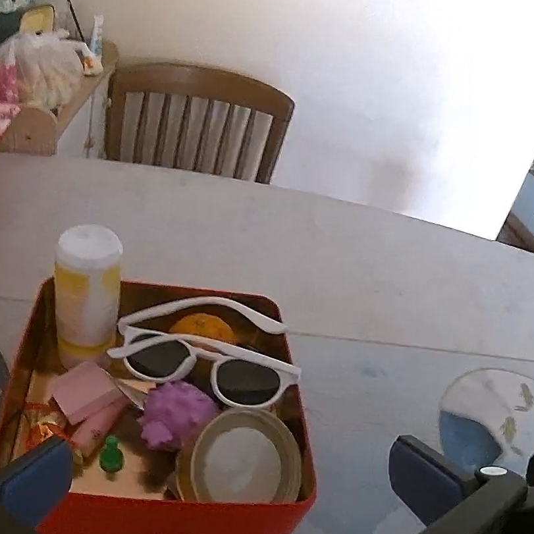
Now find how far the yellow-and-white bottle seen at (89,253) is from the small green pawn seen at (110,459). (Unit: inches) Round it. Around 5 inches, point to point.
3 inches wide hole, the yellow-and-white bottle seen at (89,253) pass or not Yep.
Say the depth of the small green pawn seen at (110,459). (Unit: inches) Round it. Close to 12 inches.
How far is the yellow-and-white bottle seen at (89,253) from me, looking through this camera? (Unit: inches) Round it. Approximately 12 inches.
